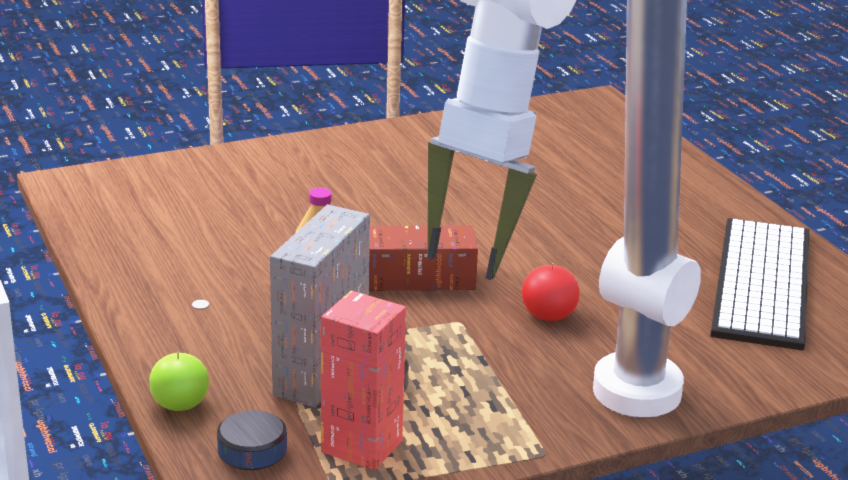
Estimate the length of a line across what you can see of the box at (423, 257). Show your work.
Physical span ≈ 9.5 cm
Edge pixels: (423, 226), (423, 289)
Apparent span = 289 − 226 = 63 px
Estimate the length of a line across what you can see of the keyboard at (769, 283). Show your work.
Physical span ≈ 12.8 cm
Edge pixels: (719, 277), (806, 289)
Apparent span = √((806 − 719)² + (289 − 277)²) = 88 px
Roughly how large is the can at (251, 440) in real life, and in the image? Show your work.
Physical span ≈ 8.3 cm
Edge pixels: (217, 440), (286, 440)
Apparent span = 286 − 217 = 69 px
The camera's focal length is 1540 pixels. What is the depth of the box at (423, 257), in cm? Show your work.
Distance from the camera = focal length × physical span ÷ apparent span = 1540 × 9.5 ÷ 63 = 232.2 cm
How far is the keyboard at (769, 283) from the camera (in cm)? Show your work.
Distance from the camera = focal length × physical span ÷ apparent span = 1540 × 12.8 ÷ 88 = 224.0 cm
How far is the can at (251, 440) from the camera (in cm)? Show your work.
Distance from the camera = focal length × physical span ÷ apparent span = 1540 × 8.3 ÷ 69 = 185.2 cm
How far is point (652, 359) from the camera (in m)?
1.98
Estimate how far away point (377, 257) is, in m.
2.23
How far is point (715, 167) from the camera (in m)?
2.67
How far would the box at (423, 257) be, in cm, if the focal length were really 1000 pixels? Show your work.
Distance from the camera = focal length × physical span ÷ apparent span = 1000 × 9.5 ÷ 63 = 150.8 cm
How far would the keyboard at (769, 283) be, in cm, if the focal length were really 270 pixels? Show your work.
Distance from the camera = focal length × physical span ÷ apparent span = 270 × 12.8 ÷ 88 = 39.3 cm
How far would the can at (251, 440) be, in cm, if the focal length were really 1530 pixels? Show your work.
Distance from the camera = focal length × physical span ÷ apparent span = 1530 × 8.3 ÷ 69 = 184.0 cm
